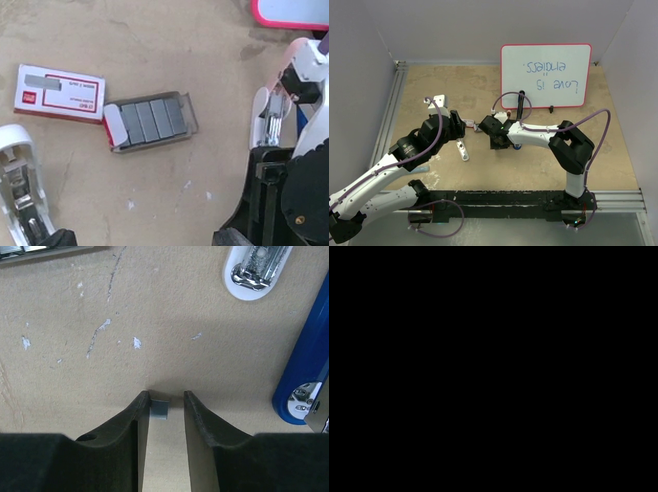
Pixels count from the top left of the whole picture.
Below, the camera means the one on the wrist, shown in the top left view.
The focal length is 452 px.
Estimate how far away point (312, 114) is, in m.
0.273
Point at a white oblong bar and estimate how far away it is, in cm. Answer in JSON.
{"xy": [21, 191], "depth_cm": 27.9}
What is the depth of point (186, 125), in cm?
39.8
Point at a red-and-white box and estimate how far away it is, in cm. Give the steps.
Pixel: (60, 93)
Opposite edges: (16, 87), (103, 99)
Size in the image = sqrt((103 - 16)^2 + (99 - 87)^2) = 88 px
Real size ≈ 6.8 cm
Distance from the camera = focal length * real size / size in the image = 452 * 6.8 / 88 = 34.9 cm
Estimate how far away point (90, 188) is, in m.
0.365
